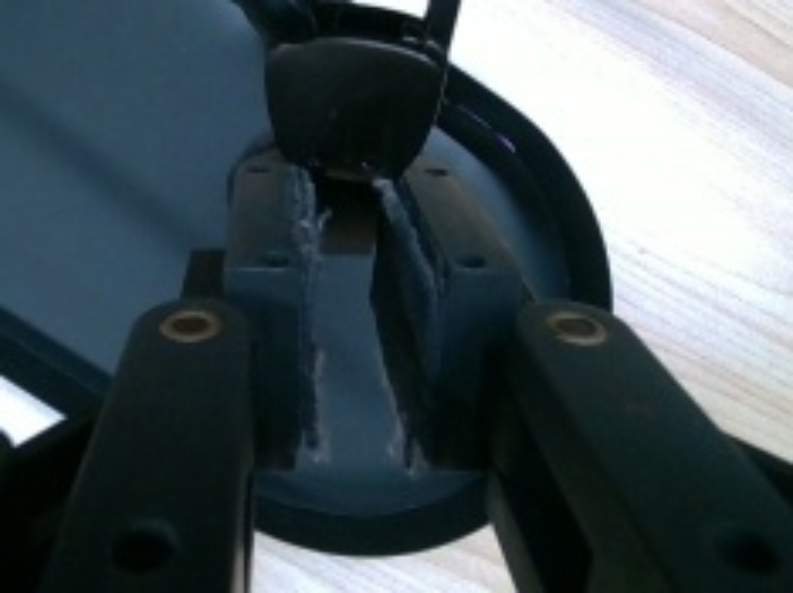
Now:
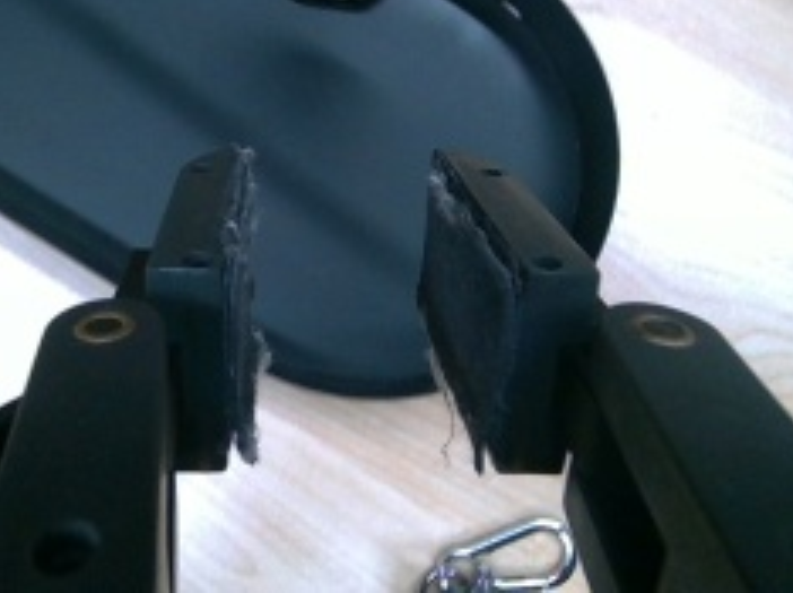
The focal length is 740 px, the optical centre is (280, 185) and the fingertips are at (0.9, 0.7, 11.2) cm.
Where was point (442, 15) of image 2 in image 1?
[440, 149]
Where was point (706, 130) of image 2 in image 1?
[690, 262]
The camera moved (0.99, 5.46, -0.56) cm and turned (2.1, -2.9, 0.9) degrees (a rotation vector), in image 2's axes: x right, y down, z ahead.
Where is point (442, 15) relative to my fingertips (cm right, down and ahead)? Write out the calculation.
In image 1: (440, 149)
Lens distortion: small
Corrected for the turn = (440, 149) rotated by (-2.1, 2.9, -0.9) degrees = (479, 173)
Disparity in y = 173 - 15 = 158 px
Pixels from centre = 173 - 185 = -12 px
Depth = (focal length · move down - pixels from centre · move ahead) / disparity = (740 · 5.46 - (-12) · (-0.56)) / 158 = (4040.4 - 6.72) / 158 = 4033.68 / 158 = 25.5 cm
Right of the camera = (x - centre x) · depth / focal length = (442 - 280) · 25.5 / 740 = 5.6 cm
Down from the camera = (y - centre y) · depth / focal length = (15 - 185) · 25.5 / 740 = -5.9 cm
From the fingertips = (right, down, depth) - fingertips = (5.6, -5.9, 25.5) - (0.9, 0.7, 11.2) = (4.7, -6.6, 14.3) cm
Between the fingers? no
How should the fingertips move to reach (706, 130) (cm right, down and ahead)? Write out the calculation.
In image 1: (690, 262)
Lens distortion: small
Corrected for the turn = (690, 262) rotated by (-2.1, 2.9, -0.9) degrees = (744, 285)
Disparity in y = 285 - 130 = 155 px
Pixels from centre = 285 - 185 = 100 px
Depth = (focal length · move down - pixels from centre · move ahead) / disparity = (740 · 5.46 - 100 · (-0.56)) / 155 = (4040.4 - (-56)) / 155 = 4096.4 / 155 = 26.4 cm
Right of the camera = (x - centre x) · depth / focal length = (706 - 280) · 26.4 / 740 = 15.2 cm
Down from the camera = (y - centre y) · depth / focal length = (130 - 185) · 26.4 / 740 = -2.0 cm
From the fingertips = (right, down, depth) - fingertips = (15.2, -2.0, 26.4) - (0.9, 0.7, 11.2) = (14.3, -2.7, 15.2) cm
Between the fingers? no
